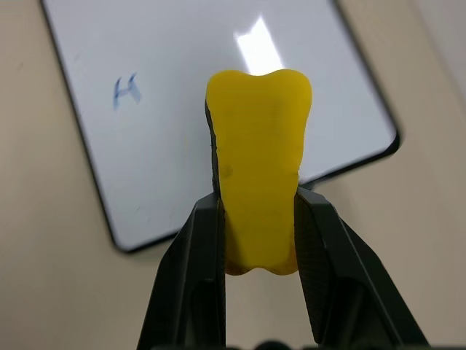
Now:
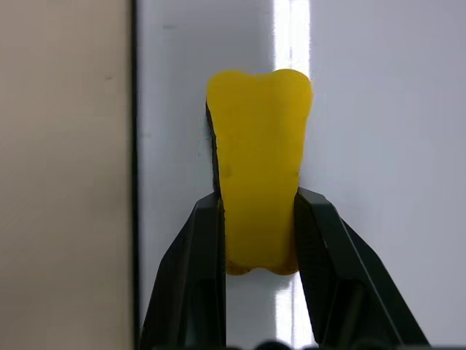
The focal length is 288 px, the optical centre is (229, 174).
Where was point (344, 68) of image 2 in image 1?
[177, 57]
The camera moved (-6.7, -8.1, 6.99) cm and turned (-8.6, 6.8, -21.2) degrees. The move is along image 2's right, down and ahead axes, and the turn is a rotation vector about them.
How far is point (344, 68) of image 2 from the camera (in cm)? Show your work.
In image 1: (177, 57)
Lens distortion: small
Corrected for the turn = (177, 57) rotated by (8.6, -6.8, 21.2) degrees = (195, -18)
Parallax in x = 195 - 344 = -149 px
Pixels from centre = 195 - 229 = -34 px
Depth = (focal length * move right - pixels from centre * move ahead) / parallax = (288 * (-6.7) - (-34) * 6.99) / (-149) = (-1929.6 - (-237.66)) / (-149) = -1691.94 / (-149) = 11.4 cm
